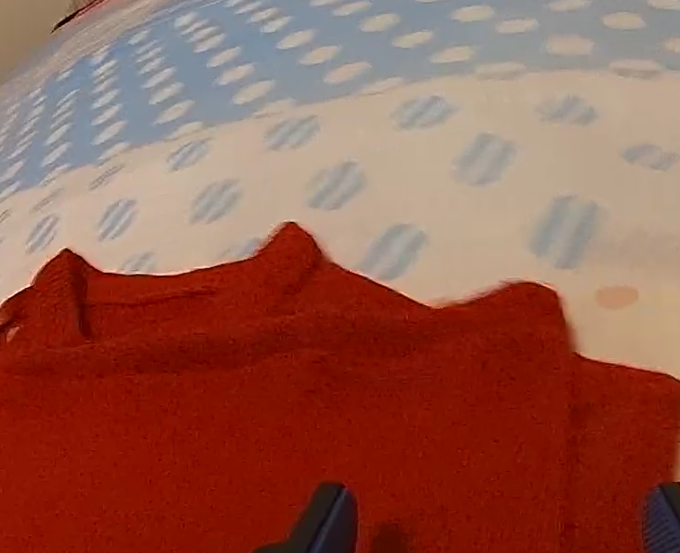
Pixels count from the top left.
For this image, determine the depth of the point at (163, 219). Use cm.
Seen from the camera, the point at (163, 219) lies at a depth of 30.9 centimeters.
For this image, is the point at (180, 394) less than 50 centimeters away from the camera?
Yes
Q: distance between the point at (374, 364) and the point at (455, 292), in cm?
The segment joining the point at (374, 364) and the point at (455, 292) has a length of 3.9 centimeters.
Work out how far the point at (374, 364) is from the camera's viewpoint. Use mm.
The point at (374, 364) is at a depth of 185 millimeters.
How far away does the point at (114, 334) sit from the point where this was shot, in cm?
The point at (114, 334) sits 24.6 centimeters from the camera.
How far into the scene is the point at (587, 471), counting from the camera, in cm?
The range from the camera to the point at (587, 471) is 13.0 centimeters.
